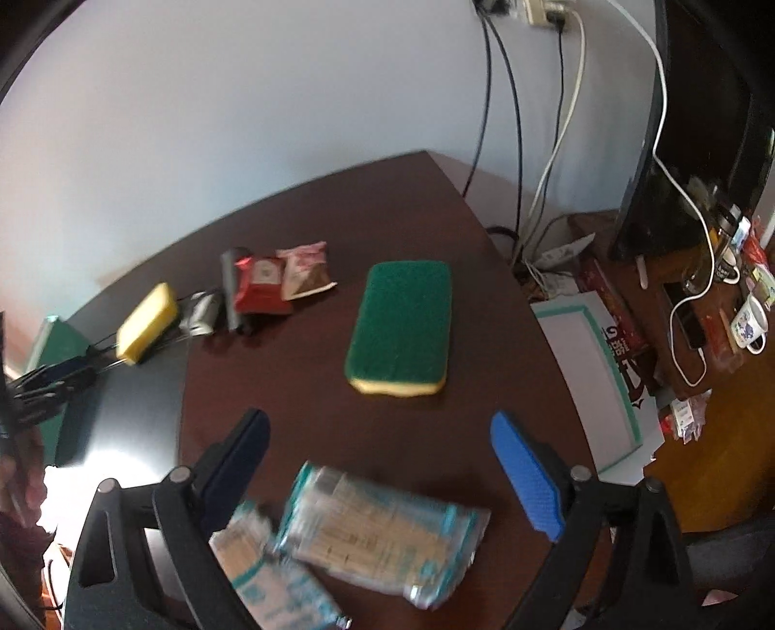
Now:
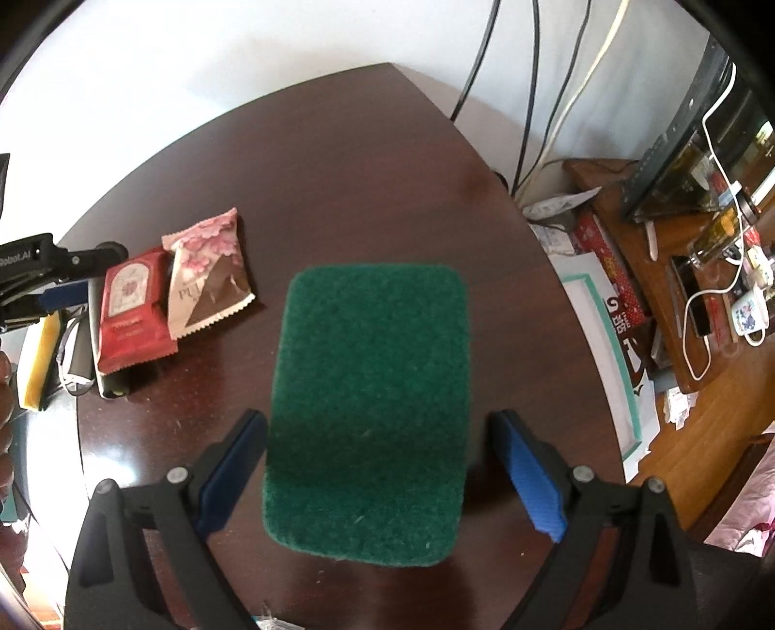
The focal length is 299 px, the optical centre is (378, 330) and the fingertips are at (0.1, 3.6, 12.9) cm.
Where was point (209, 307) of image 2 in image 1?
[308, 286]
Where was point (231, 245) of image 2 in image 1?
[323, 258]
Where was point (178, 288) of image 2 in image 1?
[292, 275]
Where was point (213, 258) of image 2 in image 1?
[312, 263]
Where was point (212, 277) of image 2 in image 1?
[311, 272]
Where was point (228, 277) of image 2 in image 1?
[320, 274]
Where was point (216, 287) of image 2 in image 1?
[313, 277]
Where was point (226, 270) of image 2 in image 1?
[319, 270]
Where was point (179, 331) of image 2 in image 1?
[290, 296]
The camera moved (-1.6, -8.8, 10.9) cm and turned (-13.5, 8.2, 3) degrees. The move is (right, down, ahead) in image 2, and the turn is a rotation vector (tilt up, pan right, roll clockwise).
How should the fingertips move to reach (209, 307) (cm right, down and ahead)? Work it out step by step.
Same point in image 1: (308, 286)
Lens distortion: large, but it has little effect on this depth
Without the rotation = (308, 286) rotated by (13.5, -8.2, -3) degrees = (250, 211)
Parallax in y = 211 - 307 = -96 px
Pixels from centre = 211 - 330 = -119 px
Depth = (focal length * move down - pixels from centre * move ahead) / parallax = (299 * (-8.8) - (-119) * 10.9) / (-96) = (-2631.2 - (-1297.1)) / (-96) = -1334.1 / (-96) = 13.9 cm
Right of the camera ≈ -9.0 cm
Down from the camera ≈ -1.2 cm
From the fingertips = (right, down, depth) - fingertips = (-9.0, -1.2, 13.9) - (0.1, 3.6, 12.9) = (-9.1, -4.8, 1.0) cm
Is that point where the fingertips would close? no
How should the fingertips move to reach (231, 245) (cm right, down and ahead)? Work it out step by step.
Same point in image 1: (323, 258)
Lens distortion: too large to triangulate
Depth ≈ 15.1 cm
Right of the camera ≈ -8.4 cm
Down from the camera ≈ -4.9 cm
From the fingertips = (right, down, depth) - fingertips = (-8.4, -4.9, 15.1) - (0.1, 3.6, 12.9) = (-8.5, -8.5, 2.2) cm
Is that point where the fingertips would close? no
